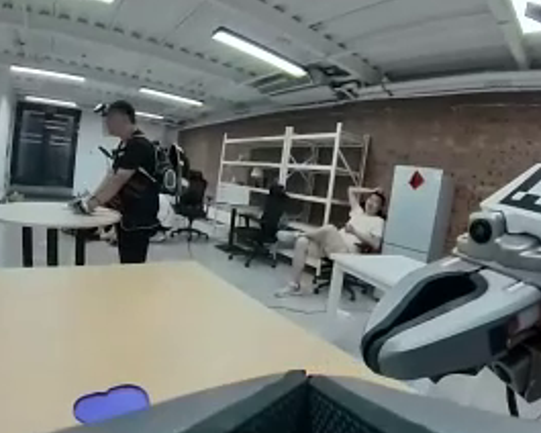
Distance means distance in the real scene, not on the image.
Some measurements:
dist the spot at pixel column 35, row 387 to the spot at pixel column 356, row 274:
151 cm
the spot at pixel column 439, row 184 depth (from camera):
278 cm
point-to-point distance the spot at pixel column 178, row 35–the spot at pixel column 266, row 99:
193 cm
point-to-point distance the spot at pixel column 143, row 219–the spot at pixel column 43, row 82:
509 cm
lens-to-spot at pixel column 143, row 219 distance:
228 cm
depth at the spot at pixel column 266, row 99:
530 cm
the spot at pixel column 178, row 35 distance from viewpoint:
383 cm
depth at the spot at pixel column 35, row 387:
42 cm
